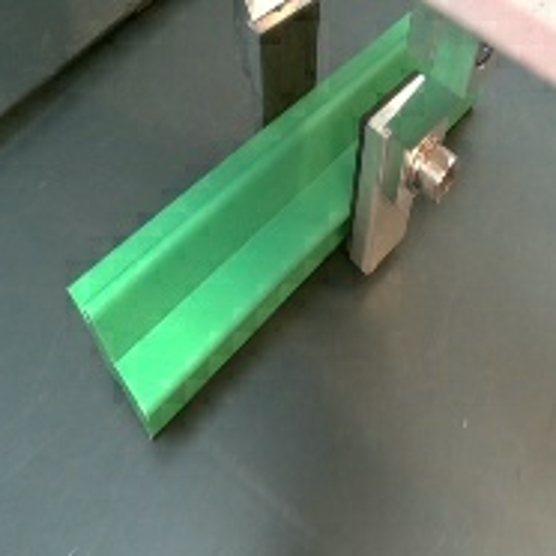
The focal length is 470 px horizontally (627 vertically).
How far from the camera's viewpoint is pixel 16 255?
14.8 centimetres

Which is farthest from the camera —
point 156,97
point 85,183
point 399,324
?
point 156,97

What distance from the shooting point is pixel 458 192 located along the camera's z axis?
0.160 metres

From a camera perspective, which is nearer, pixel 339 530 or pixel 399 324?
pixel 339 530

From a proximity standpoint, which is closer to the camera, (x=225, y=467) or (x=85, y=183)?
(x=225, y=467)

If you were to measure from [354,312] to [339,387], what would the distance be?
0.019m

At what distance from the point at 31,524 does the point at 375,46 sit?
0.503ft

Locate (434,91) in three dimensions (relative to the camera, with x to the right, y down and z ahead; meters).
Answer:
(0.043, -0.038, 0.126)

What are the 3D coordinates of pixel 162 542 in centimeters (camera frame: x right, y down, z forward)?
(-2.7, 4.7, 11.0)

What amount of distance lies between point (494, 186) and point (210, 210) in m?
0.101

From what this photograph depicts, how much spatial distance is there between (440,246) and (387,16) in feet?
0.328

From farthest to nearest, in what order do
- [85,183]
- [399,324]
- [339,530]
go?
[85,183], [399,324], [339,530]

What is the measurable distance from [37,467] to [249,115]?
4.44 inches

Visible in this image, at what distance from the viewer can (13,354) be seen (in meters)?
0.133

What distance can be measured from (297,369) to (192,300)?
3.2 cm

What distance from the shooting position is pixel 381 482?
115 mm

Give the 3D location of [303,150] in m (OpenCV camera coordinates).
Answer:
(0.008, -0.029, 0.144)

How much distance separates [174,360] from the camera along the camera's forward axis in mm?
122

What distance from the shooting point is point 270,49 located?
149 millimetres

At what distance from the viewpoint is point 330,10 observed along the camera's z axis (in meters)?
0.211

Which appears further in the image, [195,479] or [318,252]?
[318,252]

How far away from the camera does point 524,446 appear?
119mm

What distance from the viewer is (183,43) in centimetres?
19.8
